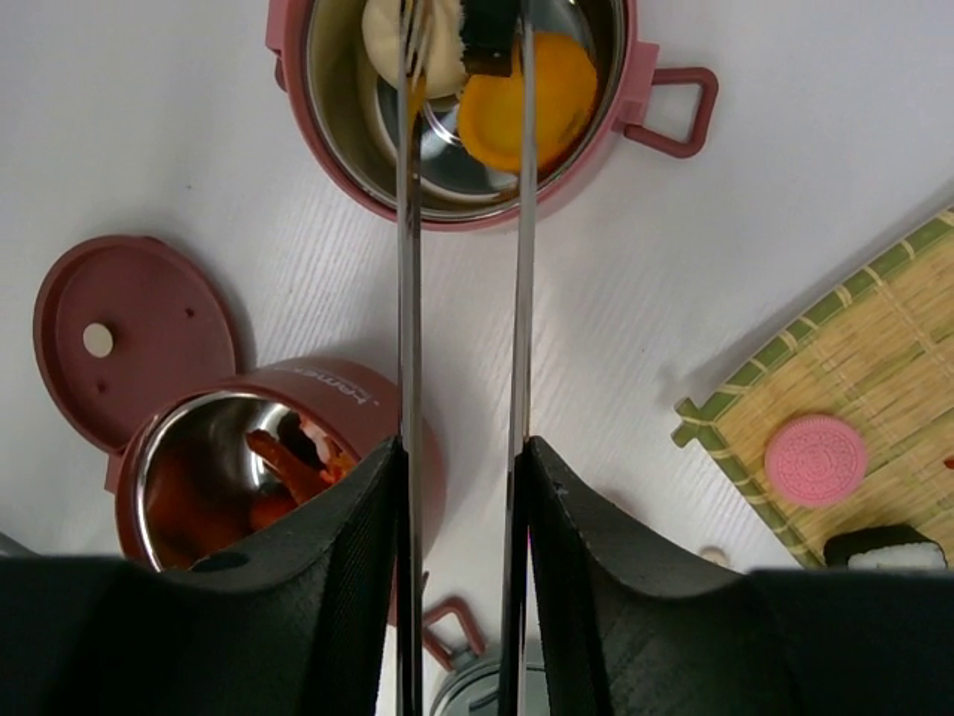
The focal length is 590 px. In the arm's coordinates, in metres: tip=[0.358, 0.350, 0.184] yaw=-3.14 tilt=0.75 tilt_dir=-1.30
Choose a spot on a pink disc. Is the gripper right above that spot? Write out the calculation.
Pink disc: at (816, 458)
Spot straight below the gripper: (541, 355)
Gap right in the picture: about 0.132 m
Gap up in the picture: about -0.041 m
Picture right, in the arm's axes = (cos(yaw), sin(yaw)) = (cos(-3.14), sin(-3.14)) = (-1.000, -0.002)
Picture up, in the arm's axes = (-sin(yaw), cos(yaw)) = (0.002, -1.000)
Move = gap right * picture right + gap up * picture up = 0.132 * (-1.000, -0.002) + (-0.041) * (0.002, -1.000) = (-0.132, 0.041) m
Goal = tip + move = (0.358, 0.350) + (-0.132, 0.041) = (0.226, 0.391) m
Length of the move = sqrt((-0.132)^2 + 0.041^2) = 0.138 m
Lined up (within 0.02 m)? 0.138 >= 0.02, so no
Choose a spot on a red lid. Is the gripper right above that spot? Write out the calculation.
Red lid: at (134, 331)
Spot straight below the gripper: (541, 355)
Gap right in the picture: about -0.255 m
Gap up in the picture: about 0.004 m
Picture right, in the arm's axes = (cos(yaw), sin(yaw)) = (cos(-3.14), sin(-3.14)) = (-1.000, -0.002)
Picture up, in the arm's axes = (-sin(yaw), cos(yaw)) = (0.002, -1.000)
Move = gap right * picture right + gap up * picture up = -0.255 * (-1.000, -0.002) + 0.004 * (0.002, -1.000) = (0.255, -0.003) m
Goal = tip + move = (0.358, 0.350) + (0.255, -0.003) = (0.613, 0.347) m
Length of the move = sqrt(0.255^2 + (-0.003)^2) = 0.255 m
Lined up (within 0.02 m)? 0.255 >= 0.02, so no
